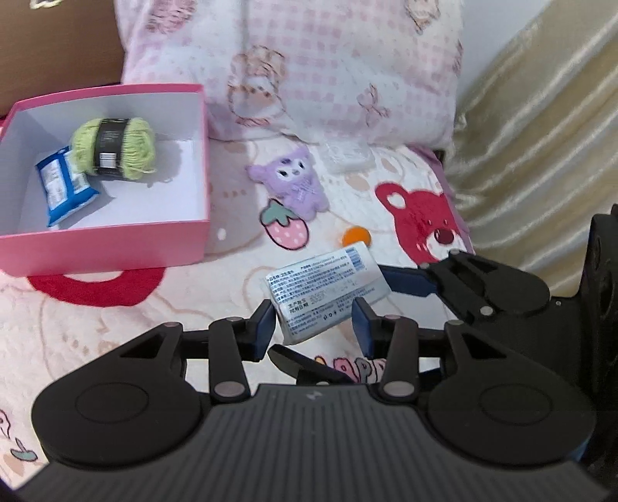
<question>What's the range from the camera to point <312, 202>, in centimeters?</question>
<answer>40.0 cm</answer>
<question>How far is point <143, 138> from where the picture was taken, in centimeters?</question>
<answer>29.9 cm</answer>
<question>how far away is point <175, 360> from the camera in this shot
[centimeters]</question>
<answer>7.3 cm</answer>
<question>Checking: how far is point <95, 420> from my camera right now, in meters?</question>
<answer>0.040 m</answer>
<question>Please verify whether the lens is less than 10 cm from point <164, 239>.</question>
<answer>no</answer>
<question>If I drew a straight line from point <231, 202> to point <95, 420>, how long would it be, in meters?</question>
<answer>0.363 m</answer>
